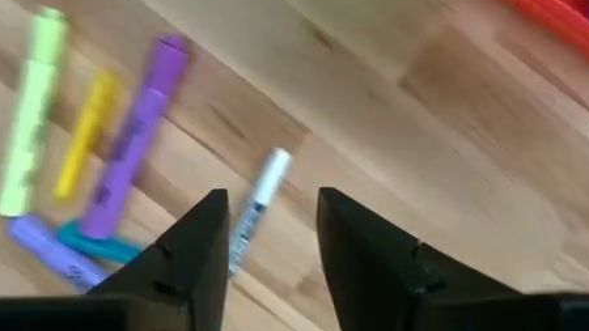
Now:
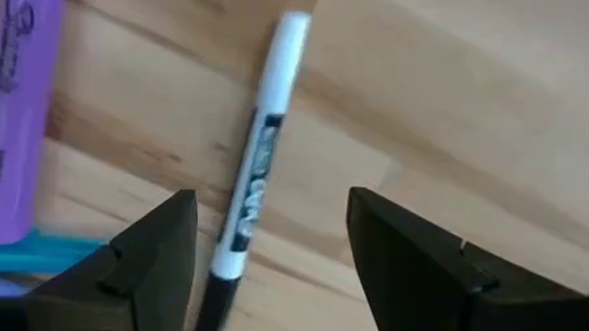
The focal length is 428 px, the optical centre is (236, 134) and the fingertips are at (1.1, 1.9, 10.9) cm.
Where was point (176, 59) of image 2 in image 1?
[213, 159]
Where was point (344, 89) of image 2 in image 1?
[307, 198]
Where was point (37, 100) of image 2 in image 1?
[132, 164]
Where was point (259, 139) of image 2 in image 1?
[249, 215]
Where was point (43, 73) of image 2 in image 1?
[139, 151]
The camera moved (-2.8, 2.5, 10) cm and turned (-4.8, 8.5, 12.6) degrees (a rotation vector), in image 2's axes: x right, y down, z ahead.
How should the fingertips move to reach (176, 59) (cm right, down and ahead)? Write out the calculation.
Same point in image 1: (213, 159)
Lens distortion: small
Corrected for the turn = (213, 159) rotated by (4.8, -8.5, -12.6) degrees = (151, 135)
Shift in y = 135 - 59 = 76 px
Pixels from centre = 135 - 134 = 1 px
Depth = (focal length * move down - pixels from centre * move ahead) / shift = (428 * 2.5 - 1 * 10) / 76 = (1070 - 10) / 76 = 1060 / 76 = 13.9 cm
Right of the camera = (x - centre x) * depth / focal length = (176 - 236) * 13.9 / 428 = -1.9 cm
Down from the camera = (y - centre y) * depth / focal length = (59 - 134) * 13.9 / 428 = -2.4 cm
Offset = (right, down, depth) - fingertips = (-1.9, -2.4, 13.9) - (1.1, 1.9, 10.9) = (-3.0, -4.3, 3.0) cm
Would the fingertips close on that exact spot? no
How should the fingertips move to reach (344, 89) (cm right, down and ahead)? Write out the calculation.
Same point in image 1: (307, 198)
Lens distortion: small
Corrected for the turn = (307, 198) rotated by (4.8, -8.5, -12.6) degrees = (251, 152)
Shift in x = 251 - 344 = -93 px
Pixels from centre = 251 - 236 = 15 px
Depth = (focal length * move right - pixels from centre * move ahead) / shift = (428 * (-2.8) - 15 * 10) / (-93) = (-1198.4 - 150) / (-93) = -1348.4 / (-93) = 14.5 cm
Right of the camera = (x - centre x) * depth / focal length = (344 - 236) * 14.5 / 428 = 3.7 cm
Down from the camera = (y - centre y) * depth / focal length = (89 - 134) * 14.5 / 428 = -1.5 cm
Offset = (right, down, depth) - fingertips = (3.7, -1.5, 14.5) - (1.1, 1.9, 10.9) = (2.6, -3.4, 3.6) cm
Would the fingertips close on that exact spot? no
